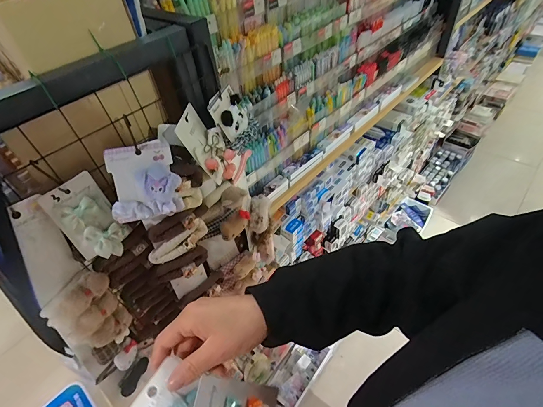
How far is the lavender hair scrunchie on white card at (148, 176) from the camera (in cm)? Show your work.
Edge pixels: (142, 143), (154, 219)
Real span ≈ 10.2 cm
Span in pixels = sqrt((154 - 142)^2 + (219 - 143)^2) = 77 px
Focal length ≈ 310 px
Distance = focal length * real span / span in pixels = 310 * 10.2 / 77 = 41.1 cm
